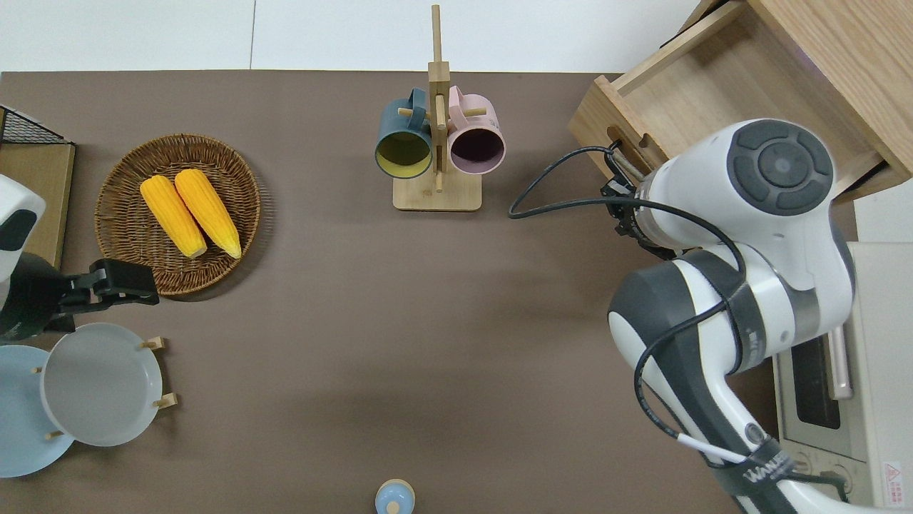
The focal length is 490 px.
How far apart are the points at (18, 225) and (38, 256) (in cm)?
7.4
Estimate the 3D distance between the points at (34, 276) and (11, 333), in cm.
4.5
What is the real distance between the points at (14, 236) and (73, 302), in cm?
10.4
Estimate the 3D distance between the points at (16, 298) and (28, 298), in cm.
1.1
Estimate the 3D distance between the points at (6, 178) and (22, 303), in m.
0.093
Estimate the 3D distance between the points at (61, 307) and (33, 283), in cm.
5.5
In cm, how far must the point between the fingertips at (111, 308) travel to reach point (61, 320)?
4.4
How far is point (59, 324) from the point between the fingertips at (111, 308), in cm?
4.6
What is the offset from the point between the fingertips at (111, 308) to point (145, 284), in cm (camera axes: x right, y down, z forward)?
6.7, -2.8, -5.0
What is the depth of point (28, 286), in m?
0.377
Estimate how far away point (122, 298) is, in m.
0.467
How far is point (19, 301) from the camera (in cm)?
36.9
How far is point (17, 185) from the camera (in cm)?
35.0
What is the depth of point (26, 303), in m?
0.375
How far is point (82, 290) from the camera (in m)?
0.426
